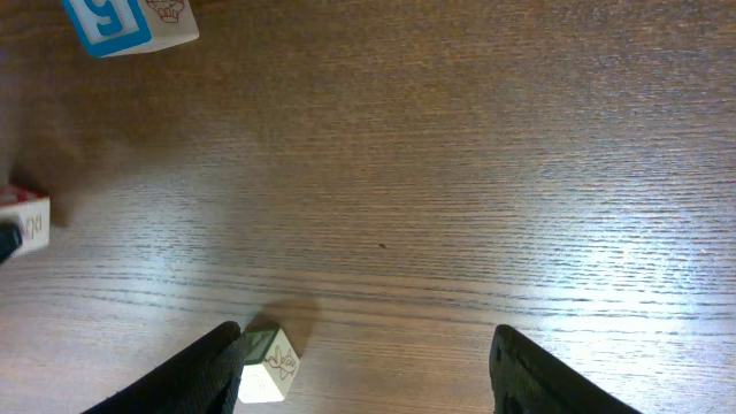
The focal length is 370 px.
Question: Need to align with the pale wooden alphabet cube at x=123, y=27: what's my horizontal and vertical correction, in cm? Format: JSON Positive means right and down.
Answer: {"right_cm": -8.6, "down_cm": -7.4}

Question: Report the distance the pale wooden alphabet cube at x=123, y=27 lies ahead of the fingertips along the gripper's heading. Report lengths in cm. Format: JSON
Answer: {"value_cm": 7.3}

